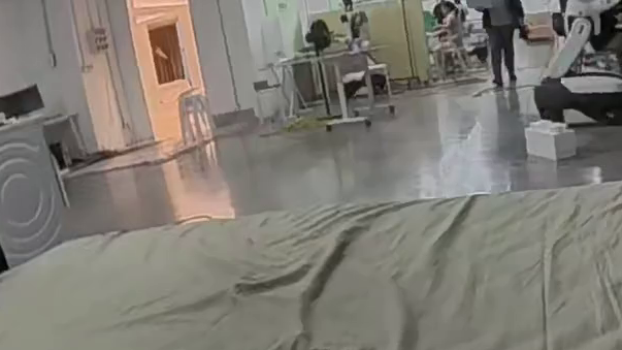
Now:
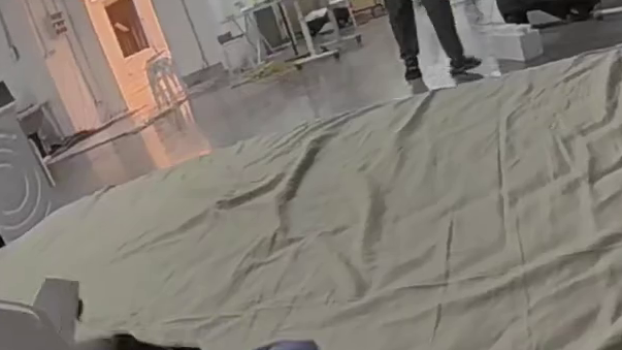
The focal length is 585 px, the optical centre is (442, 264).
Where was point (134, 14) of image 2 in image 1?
[175, 44]
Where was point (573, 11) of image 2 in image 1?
[609, 115]
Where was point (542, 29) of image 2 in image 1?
[576, 129]
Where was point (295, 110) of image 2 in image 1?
[321, 174]
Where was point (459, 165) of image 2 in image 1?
[500, 296]
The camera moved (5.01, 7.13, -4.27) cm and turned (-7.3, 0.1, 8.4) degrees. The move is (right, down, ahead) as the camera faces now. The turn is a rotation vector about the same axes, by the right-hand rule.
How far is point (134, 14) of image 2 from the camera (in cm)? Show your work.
Same point in image 1: (175, 44)
Lens distortion: too large to triangulate
Depth ≈ 665.2 cm
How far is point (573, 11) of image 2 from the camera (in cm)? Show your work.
Same point in image 1: (609, 115)
Lens distortion: too large to triangulate
Depth ≈ 386.8 cm
